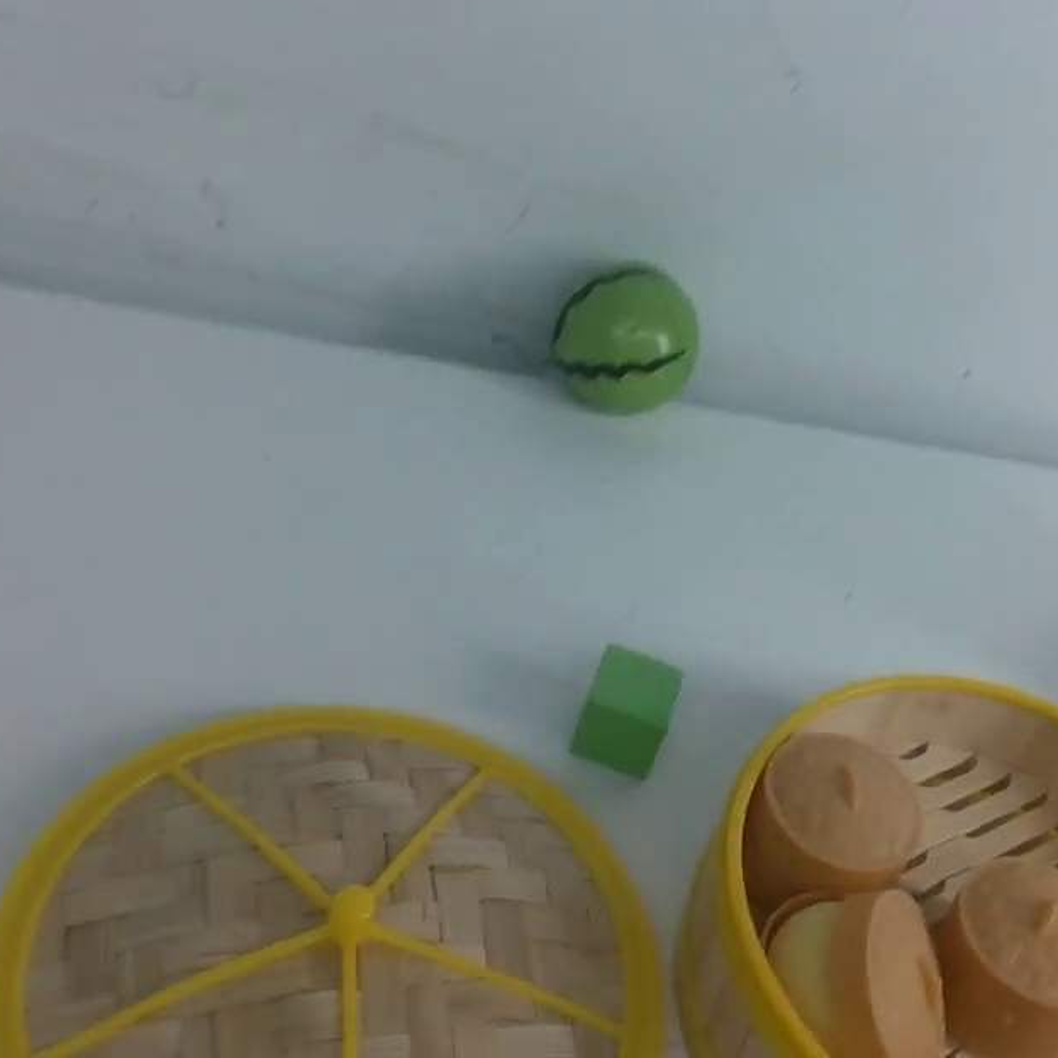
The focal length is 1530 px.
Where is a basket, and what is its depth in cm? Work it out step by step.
Location: (322, 890)
Edges: (12, 883), (628, 883)
Apparent span = 628 - 12 = 616 px
Physical span ≈ 21.0 cm
Distance from the camera = focal length × physical span / apparent span = 1530 × 21.0 / 616 = 52.2 cm
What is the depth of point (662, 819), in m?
0.62
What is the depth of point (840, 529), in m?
0.80
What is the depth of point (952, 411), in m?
0.87
